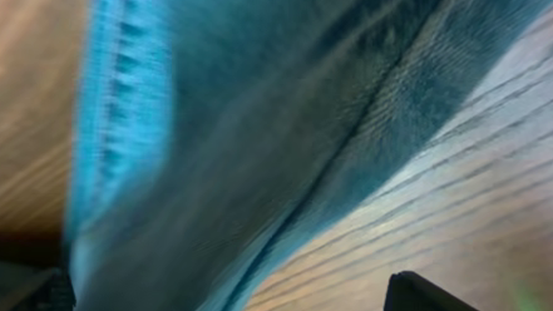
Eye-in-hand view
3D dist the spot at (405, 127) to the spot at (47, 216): 18.1 centimetres
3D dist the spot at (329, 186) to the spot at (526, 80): 7.6 centimetres
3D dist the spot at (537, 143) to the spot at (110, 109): 15.8 centimetres
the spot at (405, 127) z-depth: 15.2 centimetres
